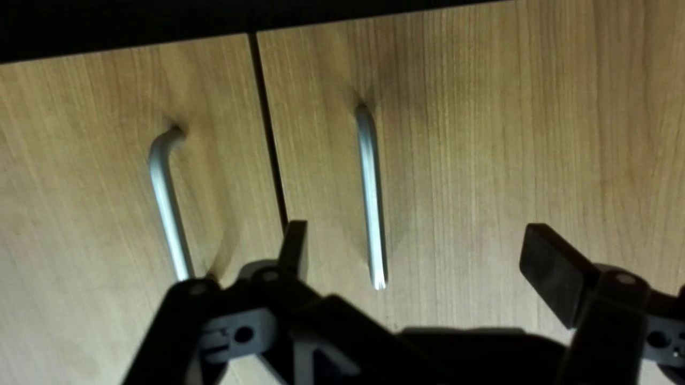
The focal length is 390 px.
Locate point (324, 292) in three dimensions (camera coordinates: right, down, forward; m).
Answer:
(-0.013, 0.064, 0.253)

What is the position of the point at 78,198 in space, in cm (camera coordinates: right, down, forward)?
(-15.8, 0.3, 23.4)

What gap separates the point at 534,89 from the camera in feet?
0.710

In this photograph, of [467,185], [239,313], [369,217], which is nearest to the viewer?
[239,313]

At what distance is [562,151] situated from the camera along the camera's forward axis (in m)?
0.227

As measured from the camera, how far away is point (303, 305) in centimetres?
9.7

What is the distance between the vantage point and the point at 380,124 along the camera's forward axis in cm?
22.1

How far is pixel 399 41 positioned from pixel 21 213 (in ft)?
0.802

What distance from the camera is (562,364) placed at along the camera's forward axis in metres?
0.074

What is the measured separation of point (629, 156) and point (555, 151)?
0.044 metres

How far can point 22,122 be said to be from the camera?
0.726 ft

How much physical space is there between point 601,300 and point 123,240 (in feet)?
0.809

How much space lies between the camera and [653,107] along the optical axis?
0.220 m

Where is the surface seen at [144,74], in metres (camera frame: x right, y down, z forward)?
(-0.108, -0.064, 0.213)

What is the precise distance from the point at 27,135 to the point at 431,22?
23.4cm

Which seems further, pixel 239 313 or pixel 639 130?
pixel 639 130

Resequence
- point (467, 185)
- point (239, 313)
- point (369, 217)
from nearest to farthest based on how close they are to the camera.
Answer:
point (239, 313), point (369, 217), point (467, 185)

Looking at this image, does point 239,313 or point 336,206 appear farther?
point 336,206

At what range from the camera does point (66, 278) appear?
251 millimetres

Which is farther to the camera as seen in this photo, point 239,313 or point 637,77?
point 637,77

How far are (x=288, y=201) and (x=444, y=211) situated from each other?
0.310 ft

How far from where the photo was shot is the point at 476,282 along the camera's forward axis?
0.253 m

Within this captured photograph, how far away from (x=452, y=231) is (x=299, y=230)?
5.07 inches
